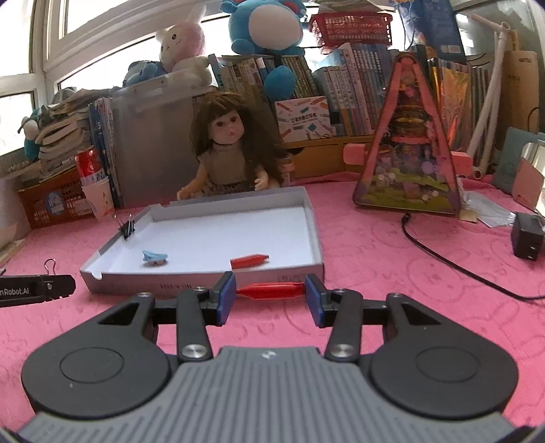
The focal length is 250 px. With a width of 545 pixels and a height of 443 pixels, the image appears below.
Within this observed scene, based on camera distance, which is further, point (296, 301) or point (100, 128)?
point (100, 128)

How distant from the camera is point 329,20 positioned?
18.24 inches

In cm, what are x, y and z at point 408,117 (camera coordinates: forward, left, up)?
(32.1, -20.9, 15.0)

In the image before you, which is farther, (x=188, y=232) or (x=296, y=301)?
(x=188, y=232)

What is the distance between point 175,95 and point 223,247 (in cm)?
40.2

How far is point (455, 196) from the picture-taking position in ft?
1.036

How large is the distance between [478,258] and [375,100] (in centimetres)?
44.8

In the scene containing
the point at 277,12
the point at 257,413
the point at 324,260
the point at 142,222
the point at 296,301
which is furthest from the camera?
the point at 277,12

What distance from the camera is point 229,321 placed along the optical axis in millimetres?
222

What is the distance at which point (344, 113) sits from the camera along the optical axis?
52.7 cm

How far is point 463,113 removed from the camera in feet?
1.467

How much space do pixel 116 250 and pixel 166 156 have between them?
293 millimetres

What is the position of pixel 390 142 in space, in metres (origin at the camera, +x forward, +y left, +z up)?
(0.350, -0.187, 0.115)

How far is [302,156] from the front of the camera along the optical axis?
0.549 meters

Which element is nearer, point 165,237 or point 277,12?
point 165,237

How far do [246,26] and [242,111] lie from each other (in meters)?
0.250

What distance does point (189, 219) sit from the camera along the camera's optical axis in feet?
1.464

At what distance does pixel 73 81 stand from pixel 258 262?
3.245 feet

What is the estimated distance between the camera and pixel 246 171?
484mm

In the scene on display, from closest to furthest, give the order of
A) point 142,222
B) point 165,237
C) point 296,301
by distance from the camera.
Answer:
point 296,301, point 165,237, point 142,222

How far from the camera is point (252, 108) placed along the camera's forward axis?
1.509 feet

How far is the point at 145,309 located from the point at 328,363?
0.061m

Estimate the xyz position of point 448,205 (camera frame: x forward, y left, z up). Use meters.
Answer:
(0.326, -0.280, 0.018)
